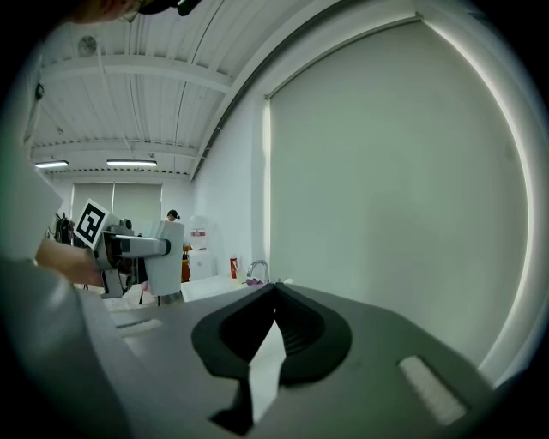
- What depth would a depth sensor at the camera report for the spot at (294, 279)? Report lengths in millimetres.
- approximately 847 mm
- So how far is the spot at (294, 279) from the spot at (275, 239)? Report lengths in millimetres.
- approximately 331 mm
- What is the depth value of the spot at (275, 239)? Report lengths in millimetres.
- approximately 1000 mm
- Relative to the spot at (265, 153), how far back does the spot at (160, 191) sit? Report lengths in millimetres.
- approximately 2392 mm
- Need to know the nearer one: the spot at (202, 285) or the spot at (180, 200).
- the spot at (202, 285)
